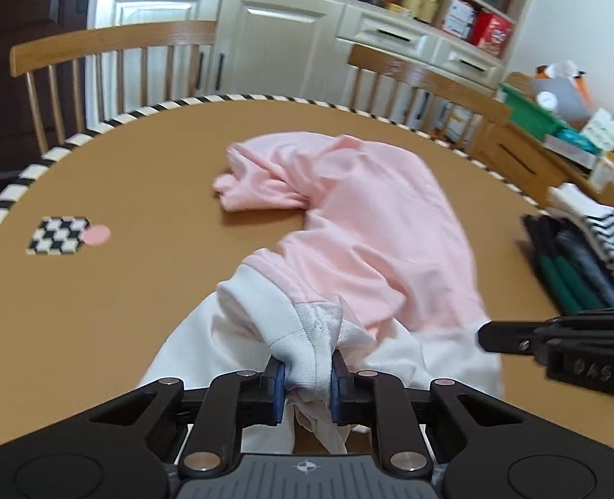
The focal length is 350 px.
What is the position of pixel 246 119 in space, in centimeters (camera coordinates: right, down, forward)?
(-9.6, -21.1, 53.4)

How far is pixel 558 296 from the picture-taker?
37.6 cm

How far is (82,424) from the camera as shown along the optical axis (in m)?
0.060

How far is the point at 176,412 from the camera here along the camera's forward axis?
0.081m

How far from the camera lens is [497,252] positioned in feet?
1.433

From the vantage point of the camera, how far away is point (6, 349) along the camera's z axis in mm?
159

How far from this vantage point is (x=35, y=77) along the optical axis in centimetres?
124.9

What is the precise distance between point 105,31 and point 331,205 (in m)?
0.702

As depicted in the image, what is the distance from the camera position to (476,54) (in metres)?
1.312

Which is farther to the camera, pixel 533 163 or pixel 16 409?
pixel 533 163

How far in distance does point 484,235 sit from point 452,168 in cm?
21.7

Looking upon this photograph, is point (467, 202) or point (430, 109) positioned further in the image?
point (430, 109)

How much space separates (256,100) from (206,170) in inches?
12.09

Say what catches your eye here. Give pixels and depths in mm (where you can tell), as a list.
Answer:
- desk (123,191): 317 mm
- pink-and-white garment (350,247)

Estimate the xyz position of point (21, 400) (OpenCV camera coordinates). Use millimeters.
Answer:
(-168, 84, 140)

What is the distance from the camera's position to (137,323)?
0.208m

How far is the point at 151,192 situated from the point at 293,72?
1.102m

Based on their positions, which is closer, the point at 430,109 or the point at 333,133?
the point at 333,133
